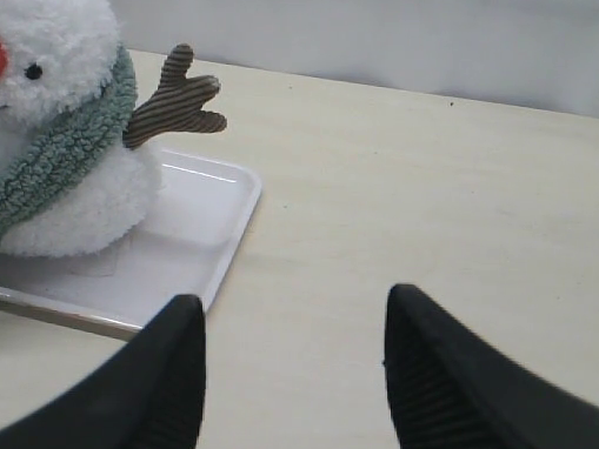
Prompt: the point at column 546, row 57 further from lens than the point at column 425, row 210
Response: Yes.

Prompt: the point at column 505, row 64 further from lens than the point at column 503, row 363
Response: Yes.

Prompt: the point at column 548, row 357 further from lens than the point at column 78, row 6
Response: Yes.

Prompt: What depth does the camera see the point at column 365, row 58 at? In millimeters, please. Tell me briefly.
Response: The depth is 672 mm.

